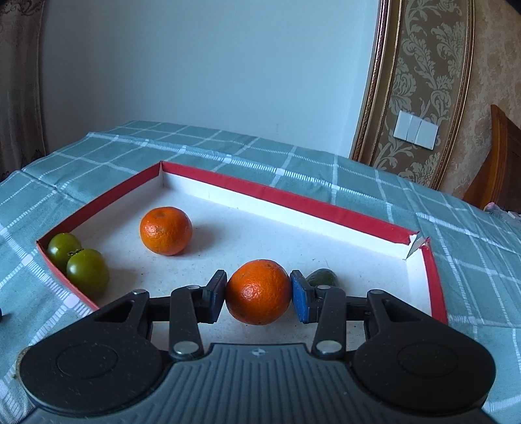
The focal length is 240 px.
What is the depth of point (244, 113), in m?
0.73
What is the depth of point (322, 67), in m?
0.63
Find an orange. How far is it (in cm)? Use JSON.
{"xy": [257, 295], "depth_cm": 11.5}
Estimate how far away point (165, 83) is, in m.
0.67
